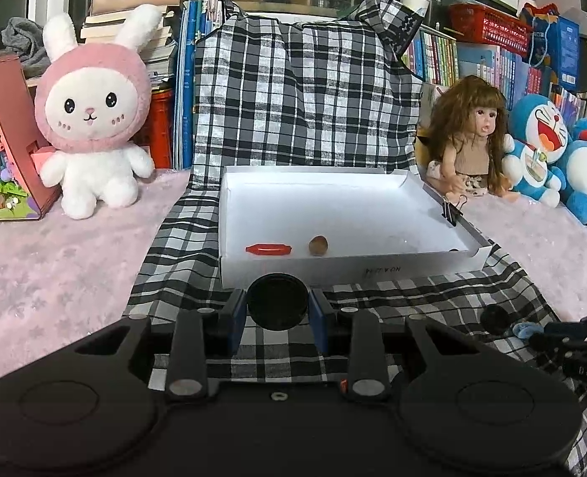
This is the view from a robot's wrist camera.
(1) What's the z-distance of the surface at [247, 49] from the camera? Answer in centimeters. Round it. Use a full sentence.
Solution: The surface at [247, 49] lies at roughly 41 cm from the camera.
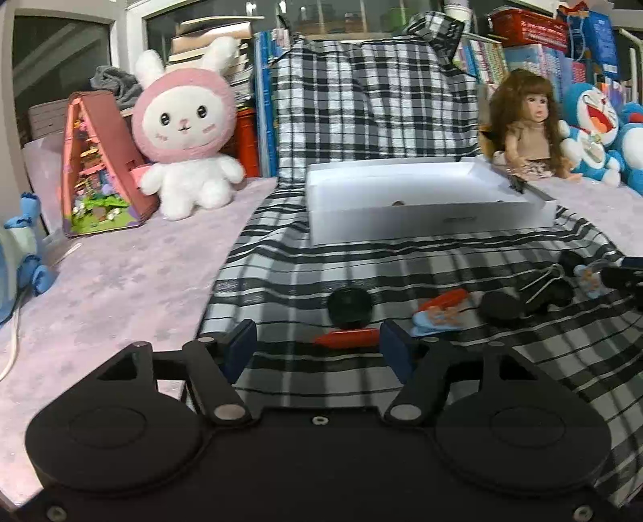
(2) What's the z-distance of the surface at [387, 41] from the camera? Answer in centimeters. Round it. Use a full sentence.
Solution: The surface at [387, 41] lies at roughly 47 cm from the camera.
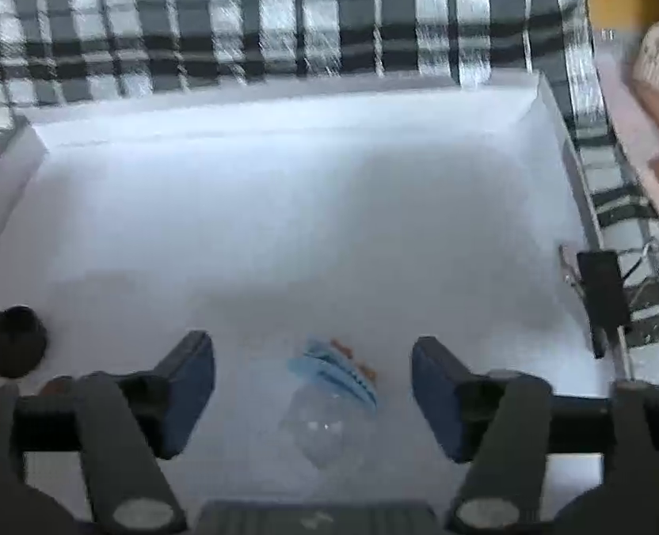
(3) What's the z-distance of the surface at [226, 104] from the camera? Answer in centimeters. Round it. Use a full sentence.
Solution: The surface at [226, 104] lies at roughly 31 cm from the camera.
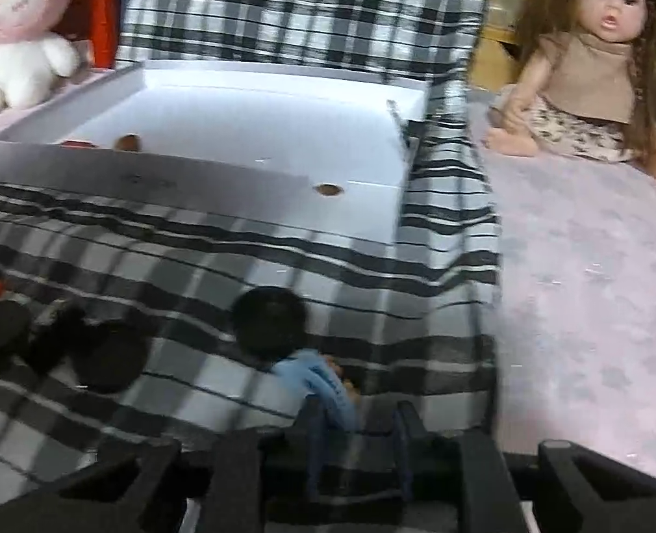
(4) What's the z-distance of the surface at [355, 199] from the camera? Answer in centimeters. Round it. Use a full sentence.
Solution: The surface at [355, 199] lies at roughly 25 cm from the camera.
